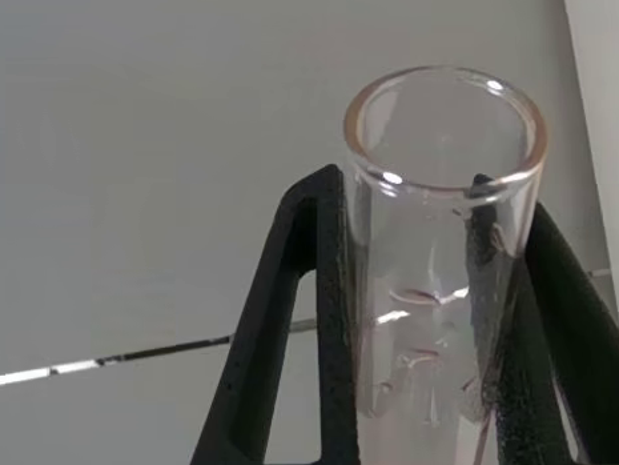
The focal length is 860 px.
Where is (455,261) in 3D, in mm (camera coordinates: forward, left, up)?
(101, -17, -3)

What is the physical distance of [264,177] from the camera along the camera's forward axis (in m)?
0.412

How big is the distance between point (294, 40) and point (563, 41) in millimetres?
147

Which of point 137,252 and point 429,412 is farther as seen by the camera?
point 137,252

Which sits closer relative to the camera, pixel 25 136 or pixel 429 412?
pixel 429 412

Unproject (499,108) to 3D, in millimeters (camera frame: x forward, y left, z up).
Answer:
(109, -24, 16)

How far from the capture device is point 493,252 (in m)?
0.101

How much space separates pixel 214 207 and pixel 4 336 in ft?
0.360

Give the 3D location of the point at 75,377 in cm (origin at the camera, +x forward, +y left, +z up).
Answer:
(38.9, 10.5, -6.5)

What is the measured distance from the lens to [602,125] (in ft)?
1.400

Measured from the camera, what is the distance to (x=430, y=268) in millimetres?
102

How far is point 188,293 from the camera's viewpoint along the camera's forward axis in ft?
1.318

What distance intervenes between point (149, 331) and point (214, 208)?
0.064 m

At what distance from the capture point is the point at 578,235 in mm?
449

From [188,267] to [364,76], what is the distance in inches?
5.02

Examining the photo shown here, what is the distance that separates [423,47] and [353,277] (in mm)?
344

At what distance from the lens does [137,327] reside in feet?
1.299

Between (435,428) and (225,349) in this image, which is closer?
(435,428)

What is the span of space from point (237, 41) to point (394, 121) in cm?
31.6

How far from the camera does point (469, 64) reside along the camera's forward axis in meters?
0.440

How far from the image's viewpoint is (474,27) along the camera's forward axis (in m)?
0.442
